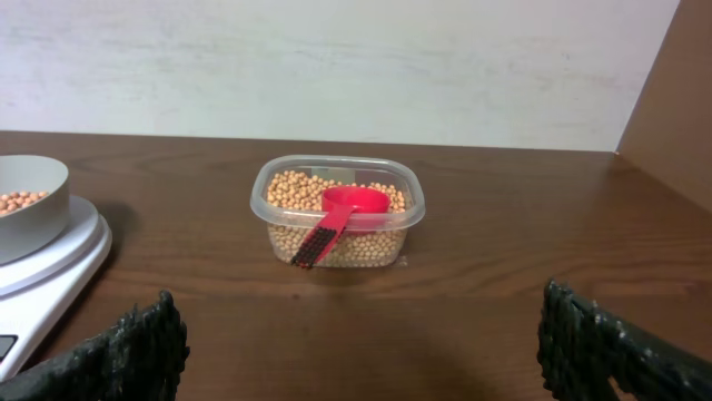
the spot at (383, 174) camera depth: 40 cm
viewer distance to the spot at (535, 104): 62 cm
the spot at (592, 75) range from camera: 61 cm
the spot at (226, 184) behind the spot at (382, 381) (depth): 22 cm
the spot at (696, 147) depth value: 53 cm
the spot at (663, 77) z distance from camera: 58 cm
